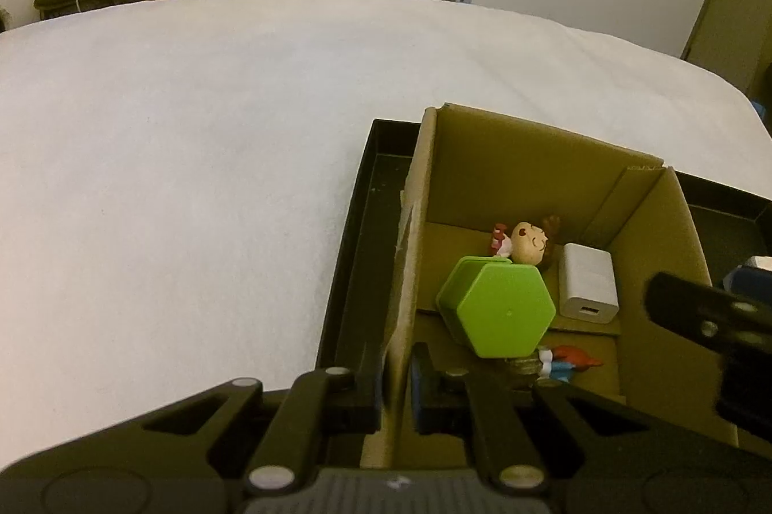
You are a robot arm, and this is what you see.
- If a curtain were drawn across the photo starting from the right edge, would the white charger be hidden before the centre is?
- yes
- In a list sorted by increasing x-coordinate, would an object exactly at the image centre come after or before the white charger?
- before
